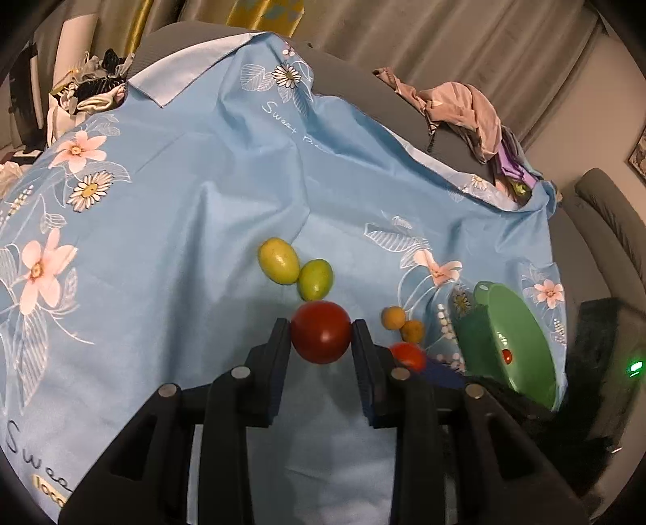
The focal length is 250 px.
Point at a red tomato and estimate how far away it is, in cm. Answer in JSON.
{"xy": [321, 328], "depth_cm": 11.2}
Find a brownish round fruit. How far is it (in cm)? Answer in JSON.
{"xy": [393, 316], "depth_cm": 24.5}
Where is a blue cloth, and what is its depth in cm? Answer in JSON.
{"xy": [131, 234], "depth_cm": 18.2}
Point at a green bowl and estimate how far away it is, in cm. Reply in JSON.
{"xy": [499, 323], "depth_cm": 31.9}
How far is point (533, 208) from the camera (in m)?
0.528
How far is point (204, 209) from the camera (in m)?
0.212
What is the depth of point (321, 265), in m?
0.230
